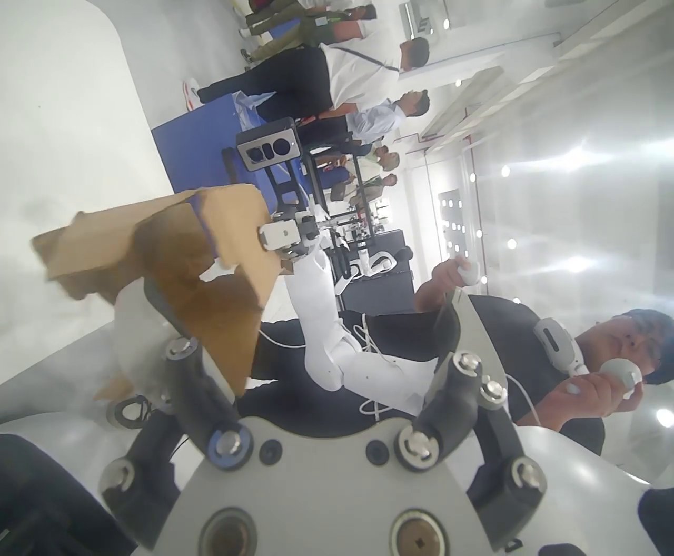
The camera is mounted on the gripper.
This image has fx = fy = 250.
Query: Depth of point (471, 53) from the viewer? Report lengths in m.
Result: approximately 4.23 m
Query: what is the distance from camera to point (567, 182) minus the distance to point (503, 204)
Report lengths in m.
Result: approximately -1.40 m
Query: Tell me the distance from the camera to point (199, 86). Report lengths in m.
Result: approximately 1.90 m
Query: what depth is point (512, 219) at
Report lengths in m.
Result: approximately 5.19 m
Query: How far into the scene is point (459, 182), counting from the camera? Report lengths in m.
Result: approximately 6.29 m
